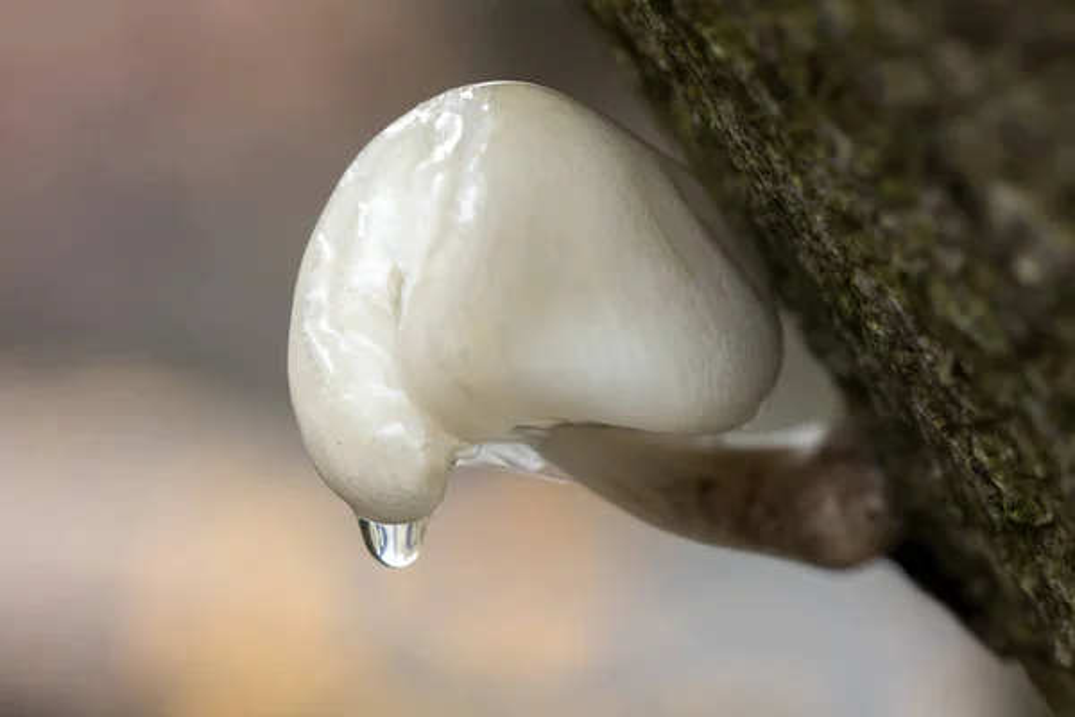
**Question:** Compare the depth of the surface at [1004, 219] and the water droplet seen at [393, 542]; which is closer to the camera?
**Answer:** The surface at [1004, 219].

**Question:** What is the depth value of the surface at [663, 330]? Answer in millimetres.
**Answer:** Roughly 69 millimeters.

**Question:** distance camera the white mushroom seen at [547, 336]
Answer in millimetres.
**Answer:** Roughly 68 millimeters.

